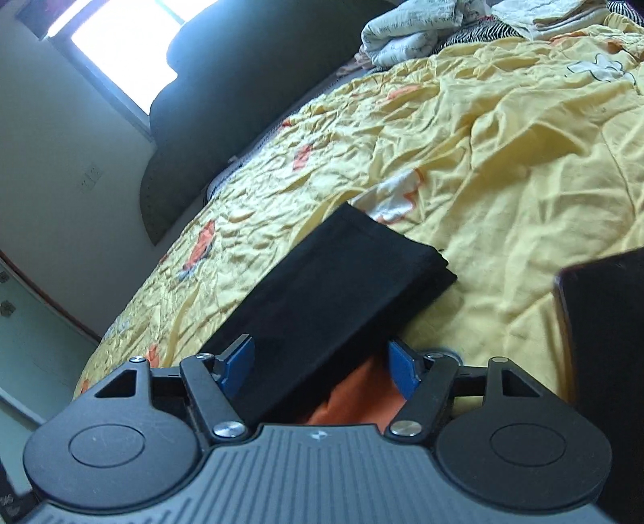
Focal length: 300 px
Please determine whether pixel <135, 81> is closer to the camera than pixel <432, 119>.
=> no
how far apart pixel <135, 81> and pixel <78, 263>
Use a full sentence.
=> The distance of pixel <135, 81> from pixel <78, 263> is about 103.8 cm.
Say the depth of pixel <104, 163>. Use a full sentence.
=> The camera is separated from pixel <104, 163> by 121.1 cm.
Range to pixel <78, 263>? Use a full sentence.
=> In camera coordinates, pixel <78, 263> has a depth of 130.3 cm.
I want the one farther from the camera, pixel <464, 173> or pixel <300, 196>. Use a full sentence.
=> Of pixel <464, 173> and pixel <300, 196>, the more remote from the camera is pixel <300, 196>.
Estimate depth: pixel <387, 251>. Use a full sentence.
=> The z-distance from the camera to pixel <387, 251> is 18.9 cm.
If you stretched a string from pixel <300, 196> straight to pixel <432, 119>, how long would it be? Use a full sentence.
=> A straight line from pixel <300, 196> to pixel <432, 119> would be 19.0 cm long.
